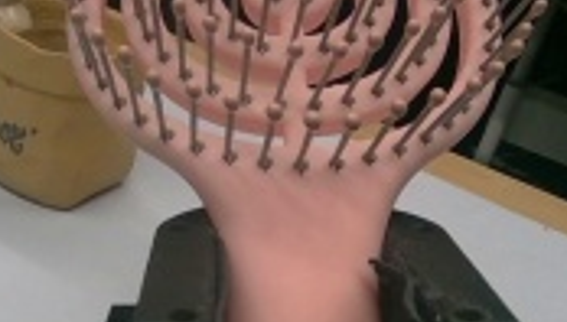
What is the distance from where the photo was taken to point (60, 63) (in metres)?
0.29

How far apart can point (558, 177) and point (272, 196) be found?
1991 mm

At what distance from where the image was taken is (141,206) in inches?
13.55

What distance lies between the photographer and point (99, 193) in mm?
345

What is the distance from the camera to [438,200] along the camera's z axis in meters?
0.43

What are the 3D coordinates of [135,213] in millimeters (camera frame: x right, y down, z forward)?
(-72, 25, 339)

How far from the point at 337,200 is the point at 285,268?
11 millimetres

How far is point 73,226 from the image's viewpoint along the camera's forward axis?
31.6cm

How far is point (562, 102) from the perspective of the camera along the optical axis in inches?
67.63

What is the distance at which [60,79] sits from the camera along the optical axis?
293 millimetres

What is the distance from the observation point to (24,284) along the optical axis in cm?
27.4

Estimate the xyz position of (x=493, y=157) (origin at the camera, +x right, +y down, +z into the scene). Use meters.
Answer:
(0.514, -0.005, 1.787)

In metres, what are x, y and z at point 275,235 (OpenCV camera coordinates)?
(-0.001, 0.010, 0.090)

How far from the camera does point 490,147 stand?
173.9 centimetres
